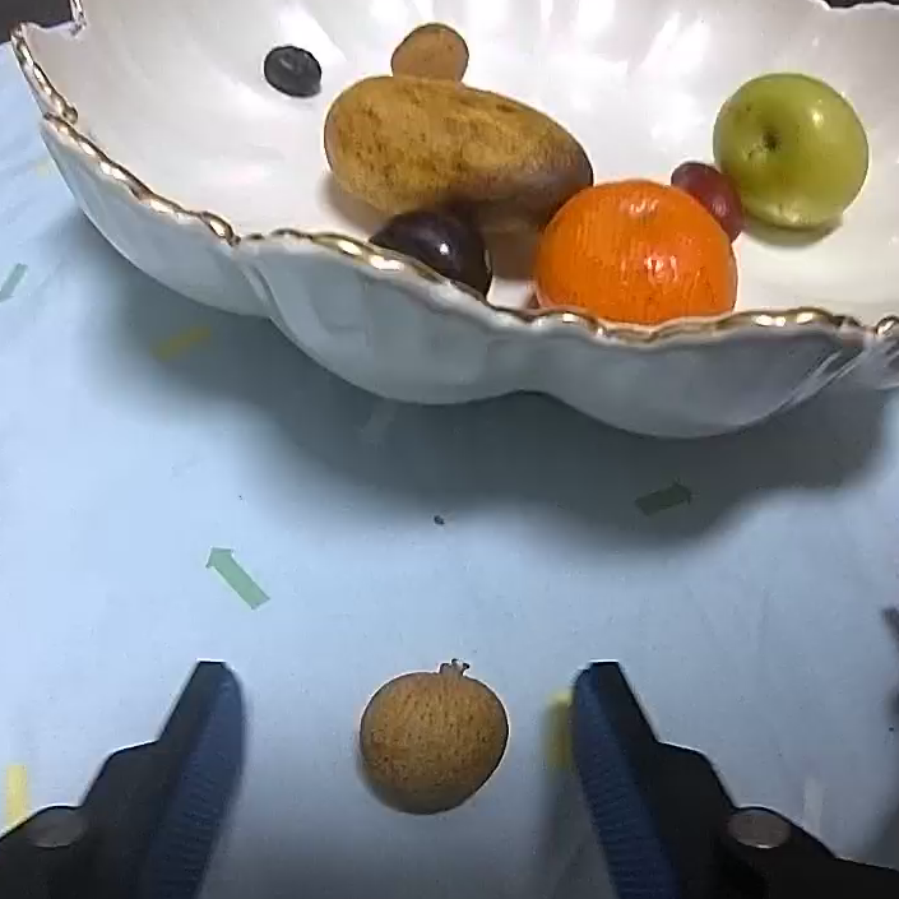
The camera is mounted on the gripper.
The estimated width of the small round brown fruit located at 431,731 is 23mm.
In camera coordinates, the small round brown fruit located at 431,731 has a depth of 113mm.
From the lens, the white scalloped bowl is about 266mm away.
